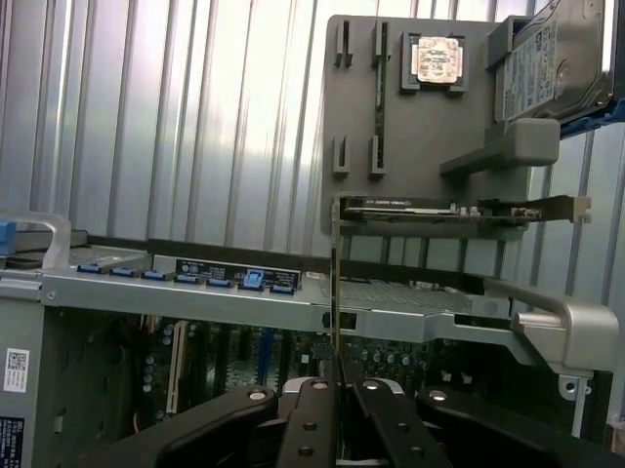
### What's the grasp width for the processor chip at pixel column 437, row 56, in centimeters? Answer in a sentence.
The estimated width of the processor chip at pixel column 437, row 56 is 4.9 cm.

